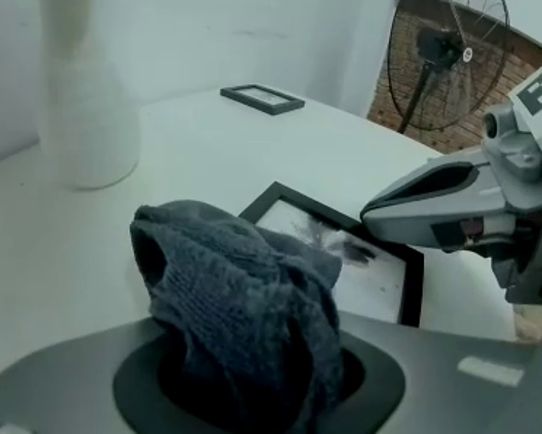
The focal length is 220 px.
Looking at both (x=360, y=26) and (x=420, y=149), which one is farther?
(x=360, y=26)

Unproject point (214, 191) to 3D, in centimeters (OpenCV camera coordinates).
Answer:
(-5.5, -2.5, 20.8)

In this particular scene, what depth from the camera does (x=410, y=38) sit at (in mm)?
1121

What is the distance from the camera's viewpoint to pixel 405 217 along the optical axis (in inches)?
5.60

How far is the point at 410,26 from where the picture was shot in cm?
106.9

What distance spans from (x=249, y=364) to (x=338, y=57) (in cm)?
138.1

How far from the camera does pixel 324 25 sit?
73.0 cm

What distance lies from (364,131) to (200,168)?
0.34m

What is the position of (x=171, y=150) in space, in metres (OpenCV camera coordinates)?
(-0.123, -0.081, 0.246)

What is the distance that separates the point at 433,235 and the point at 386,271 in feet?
0.16

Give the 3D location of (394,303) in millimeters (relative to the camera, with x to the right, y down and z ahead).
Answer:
(90, 64, 147)

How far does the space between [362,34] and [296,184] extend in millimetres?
1528

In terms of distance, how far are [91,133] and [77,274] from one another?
116mm

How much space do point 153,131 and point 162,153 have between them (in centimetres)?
6.6

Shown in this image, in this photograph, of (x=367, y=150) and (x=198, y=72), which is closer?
(x=367, y=150)

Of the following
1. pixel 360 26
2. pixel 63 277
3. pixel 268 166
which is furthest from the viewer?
pixel 360 26

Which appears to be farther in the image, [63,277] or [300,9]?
[300,9]

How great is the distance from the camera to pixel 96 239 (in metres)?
0.14

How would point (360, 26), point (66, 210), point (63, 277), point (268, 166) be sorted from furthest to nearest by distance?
1. point (360, 26)
2. point (268, 166)
3. point (66, 210)
4. point (63, 277)

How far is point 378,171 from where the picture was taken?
0.30 meters

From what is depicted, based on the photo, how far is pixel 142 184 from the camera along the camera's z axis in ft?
0.65

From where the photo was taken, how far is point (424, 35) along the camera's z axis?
2.172ft

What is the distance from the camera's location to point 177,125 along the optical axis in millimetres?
295
